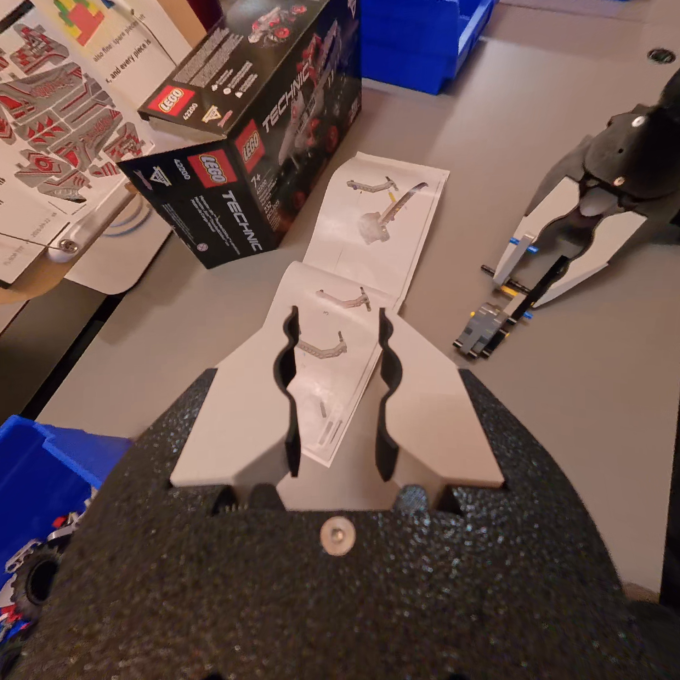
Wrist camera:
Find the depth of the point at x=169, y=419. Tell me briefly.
Roughly 3.0 inches from the viewpoint.
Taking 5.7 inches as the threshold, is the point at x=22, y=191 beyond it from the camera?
yep
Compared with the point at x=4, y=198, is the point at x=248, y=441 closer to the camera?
yep
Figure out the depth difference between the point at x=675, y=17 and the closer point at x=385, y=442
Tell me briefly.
About 14.3 inches further away.
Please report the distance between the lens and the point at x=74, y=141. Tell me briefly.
Maybe 9.4 inches.
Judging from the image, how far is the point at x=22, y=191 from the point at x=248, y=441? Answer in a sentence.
I'd say 11.9 inches.
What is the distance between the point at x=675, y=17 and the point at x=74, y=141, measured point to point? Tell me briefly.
Around 32.5 inches, point to point.
